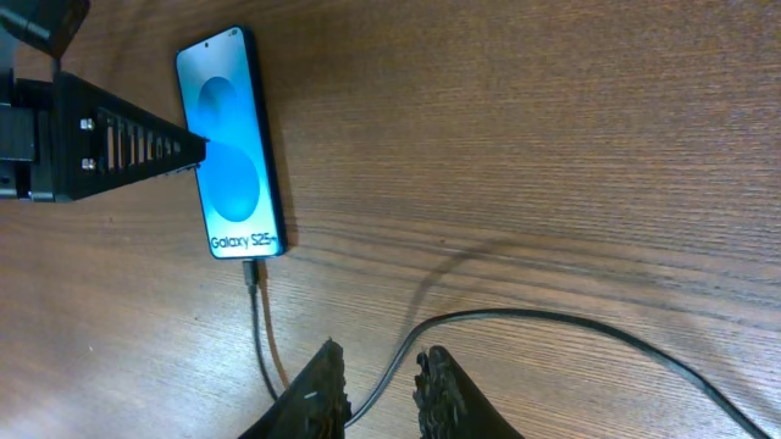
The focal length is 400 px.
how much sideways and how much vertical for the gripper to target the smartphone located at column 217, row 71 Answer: Go 12.0 centimetres left and 5.0 centimetres up.
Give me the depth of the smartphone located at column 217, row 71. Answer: Roughly 27.6 centimetres from the viewpoint.
